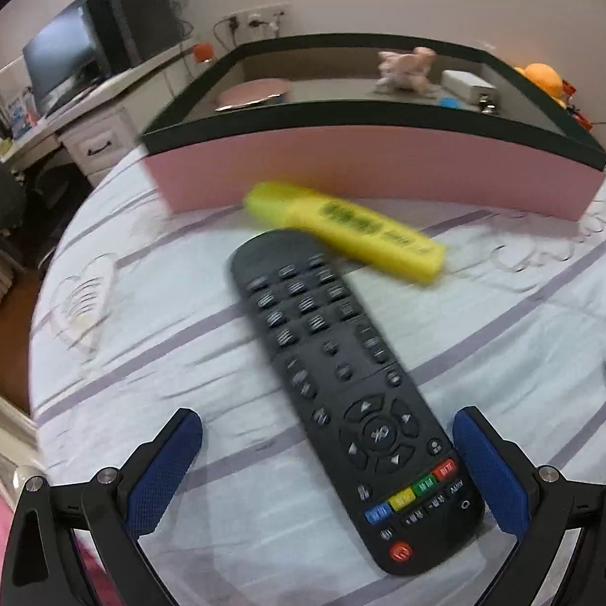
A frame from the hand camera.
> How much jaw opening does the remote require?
Around 41 millimeters.
